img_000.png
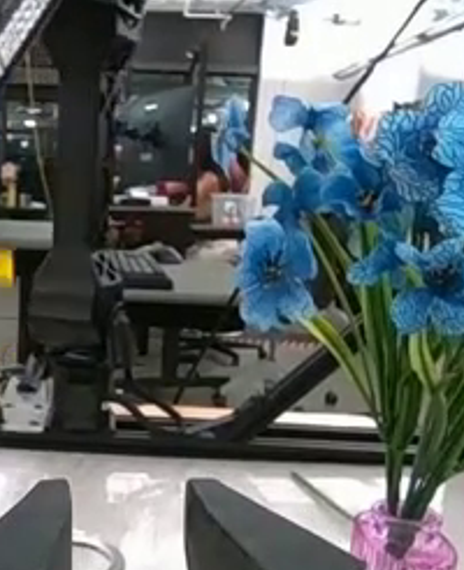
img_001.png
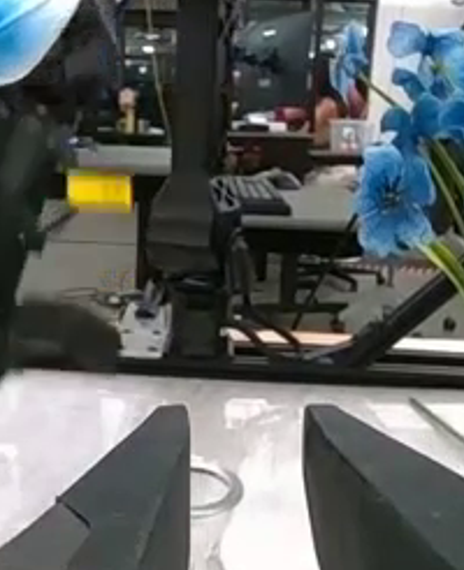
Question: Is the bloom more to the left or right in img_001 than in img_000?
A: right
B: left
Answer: A

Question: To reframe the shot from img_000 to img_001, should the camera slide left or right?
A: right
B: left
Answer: B

